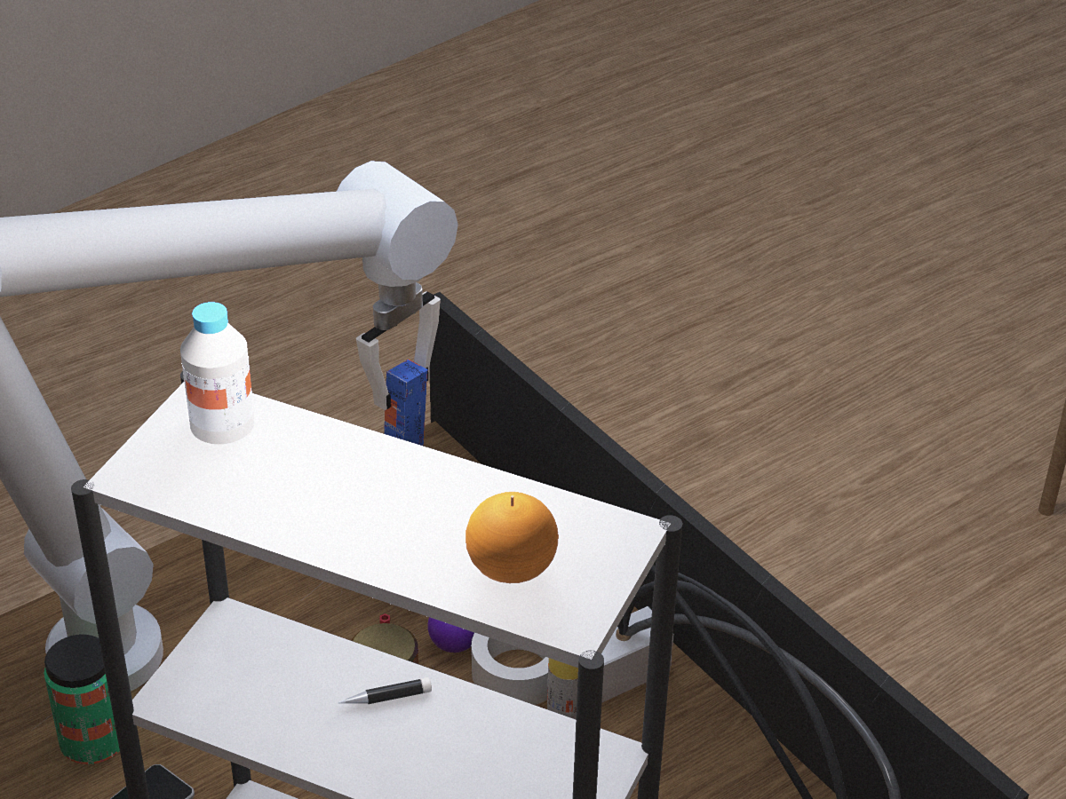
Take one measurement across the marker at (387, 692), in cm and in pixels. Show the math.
True size ≈ 9.4 cm
Edges: (338, 702), (431, 684)
Apparent size = sqrt((431 - 338)^2 + (702 - 684)^2) = 95 px
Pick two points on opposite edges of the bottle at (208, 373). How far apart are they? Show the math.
True size ≈ 5.8 cm
Edges: (184, 377), (249, 369)
Apparent size = sqrt((249 - 184)^2 + (377 - 369)^2) = 65 px
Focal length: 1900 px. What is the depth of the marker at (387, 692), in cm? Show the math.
Distance = focal length * true size / apparent size = 1900 * 9.4 / 95 = 188.0 cm
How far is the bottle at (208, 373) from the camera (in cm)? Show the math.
Distance = focal length * true size / apparent size = 1900 * 5.8 / 65 = 169.5 cm
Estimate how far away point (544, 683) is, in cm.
227.7
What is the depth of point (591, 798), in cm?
162.6
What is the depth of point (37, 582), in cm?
337.7
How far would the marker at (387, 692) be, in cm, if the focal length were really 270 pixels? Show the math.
Distance = focal length * true size / apparent size = 270 * 9.4 / 95 = 26.7 cm
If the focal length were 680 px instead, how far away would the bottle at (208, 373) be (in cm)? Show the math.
Distance = focal length * true size / apparent size = 680 * 5.8 / 65 = 60.7 cm
